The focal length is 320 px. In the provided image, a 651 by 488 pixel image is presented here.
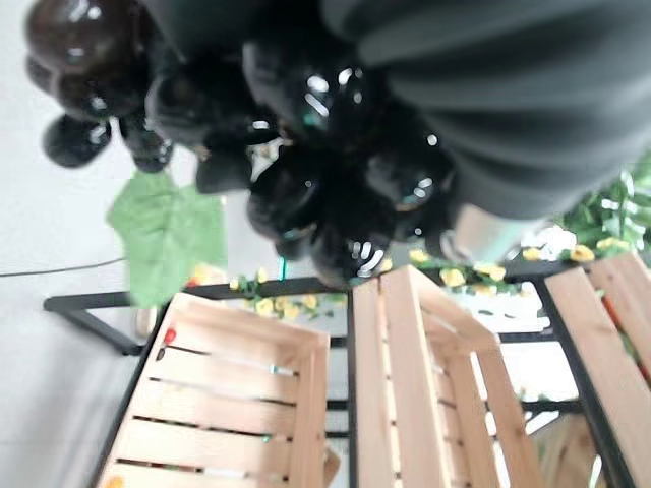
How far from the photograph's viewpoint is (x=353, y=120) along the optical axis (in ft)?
0.227

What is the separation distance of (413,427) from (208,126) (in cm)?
47.0

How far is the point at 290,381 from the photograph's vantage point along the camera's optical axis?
0.941 meters

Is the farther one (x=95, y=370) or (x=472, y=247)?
(x=95, y=370)

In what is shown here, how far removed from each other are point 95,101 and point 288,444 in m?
0.933

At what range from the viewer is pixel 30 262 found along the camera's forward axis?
0.884m

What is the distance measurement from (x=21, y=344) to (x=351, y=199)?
1140mm

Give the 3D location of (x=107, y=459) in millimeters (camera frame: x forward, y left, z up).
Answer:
(572, 406, -355)

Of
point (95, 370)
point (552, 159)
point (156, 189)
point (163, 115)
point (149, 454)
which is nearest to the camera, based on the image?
point (552, 159)

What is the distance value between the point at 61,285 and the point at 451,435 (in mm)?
1166

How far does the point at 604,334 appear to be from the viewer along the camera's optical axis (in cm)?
52.6

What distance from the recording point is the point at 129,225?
0.204m

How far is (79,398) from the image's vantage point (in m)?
0.977

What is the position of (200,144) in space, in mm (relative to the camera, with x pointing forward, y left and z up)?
(87, 36, 32)

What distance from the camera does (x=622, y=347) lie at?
50.0 cm

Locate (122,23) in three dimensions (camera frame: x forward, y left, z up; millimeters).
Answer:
(81, 54, 61)

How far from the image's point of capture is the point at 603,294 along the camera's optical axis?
0.560 metres

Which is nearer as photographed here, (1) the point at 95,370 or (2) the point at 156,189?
(2) the point at 156,189

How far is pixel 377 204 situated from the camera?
8.5 centimetres

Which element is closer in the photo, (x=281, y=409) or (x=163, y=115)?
(x=163, y=115)

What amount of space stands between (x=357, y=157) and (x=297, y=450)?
877 mm

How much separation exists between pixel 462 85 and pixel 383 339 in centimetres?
53.2

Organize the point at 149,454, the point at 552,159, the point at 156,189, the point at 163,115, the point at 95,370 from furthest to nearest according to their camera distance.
the point at 95,370, the point at 149,454, the point at 156,189, the point at 163,115, the point at 552,159
